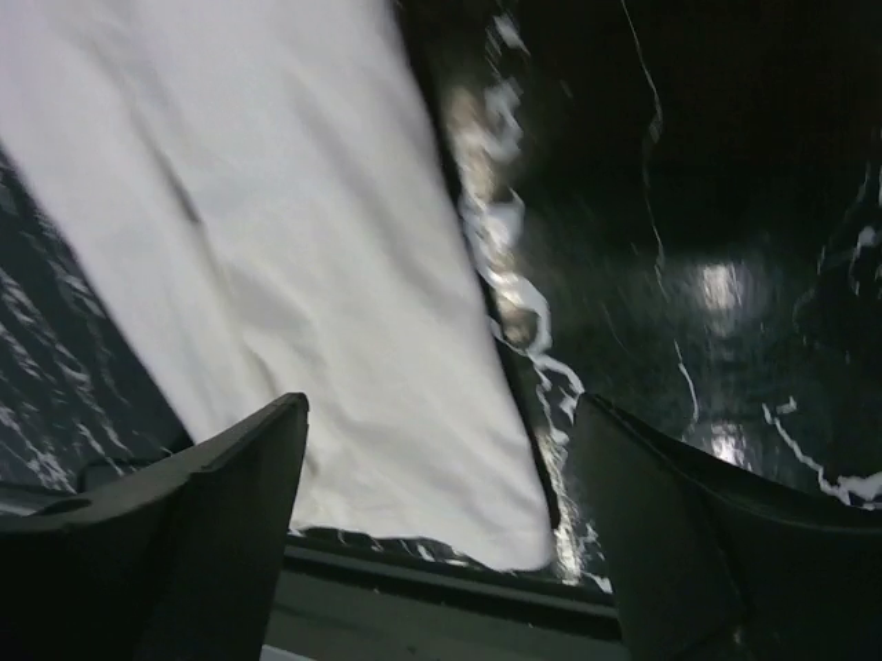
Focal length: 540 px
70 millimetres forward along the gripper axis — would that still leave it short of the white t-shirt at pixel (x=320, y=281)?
Yes
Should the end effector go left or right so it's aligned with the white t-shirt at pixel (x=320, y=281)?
Left!
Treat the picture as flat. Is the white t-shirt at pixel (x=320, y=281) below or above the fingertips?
Above
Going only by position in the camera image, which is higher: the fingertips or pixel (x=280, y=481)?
The fingertips
